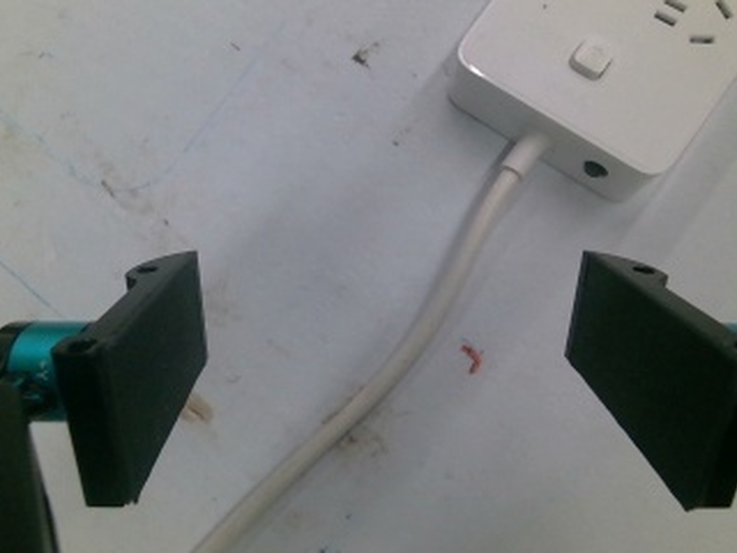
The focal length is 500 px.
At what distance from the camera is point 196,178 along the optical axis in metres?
0.215

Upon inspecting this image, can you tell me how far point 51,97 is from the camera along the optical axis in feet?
0.745

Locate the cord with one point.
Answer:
(408, 355)

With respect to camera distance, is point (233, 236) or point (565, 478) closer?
point (565, 478)

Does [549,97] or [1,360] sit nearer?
[1,360]

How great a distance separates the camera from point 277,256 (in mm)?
206

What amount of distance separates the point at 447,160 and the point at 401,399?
9.8 centimetres

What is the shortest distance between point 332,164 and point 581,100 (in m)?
0.097

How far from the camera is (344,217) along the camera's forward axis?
207 millimetres

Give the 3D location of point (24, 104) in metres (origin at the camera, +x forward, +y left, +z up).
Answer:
(0.228, 0.164, 0.082)

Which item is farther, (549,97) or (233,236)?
(233,236)

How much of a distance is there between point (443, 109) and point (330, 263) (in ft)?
0.264

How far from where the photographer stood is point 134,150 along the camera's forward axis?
0.720 ft

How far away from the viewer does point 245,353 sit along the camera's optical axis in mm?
201

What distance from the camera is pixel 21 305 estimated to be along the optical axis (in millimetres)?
211

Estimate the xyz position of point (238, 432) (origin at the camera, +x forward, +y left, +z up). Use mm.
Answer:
(196, 52, -62)

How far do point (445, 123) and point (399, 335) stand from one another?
0.090m

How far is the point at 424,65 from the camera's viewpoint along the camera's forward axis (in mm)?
215
